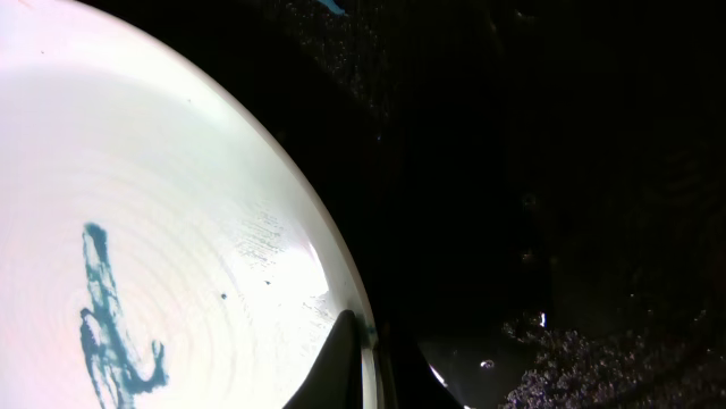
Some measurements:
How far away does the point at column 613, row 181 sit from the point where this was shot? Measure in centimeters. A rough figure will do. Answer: It's about 8 centimeters away.
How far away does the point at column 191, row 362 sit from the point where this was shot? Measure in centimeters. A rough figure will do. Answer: It's about 11 centimeters away.
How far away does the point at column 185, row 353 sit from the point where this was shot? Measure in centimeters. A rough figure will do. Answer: It's about 11 centimeters away.
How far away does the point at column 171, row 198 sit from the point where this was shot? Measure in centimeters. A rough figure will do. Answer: It's about 10 centimeters away.
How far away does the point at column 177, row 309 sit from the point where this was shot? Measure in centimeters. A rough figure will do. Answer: It's about 11 centimeters away.
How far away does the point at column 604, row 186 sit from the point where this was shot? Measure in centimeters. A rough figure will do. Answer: It's about 8 centimeters away.
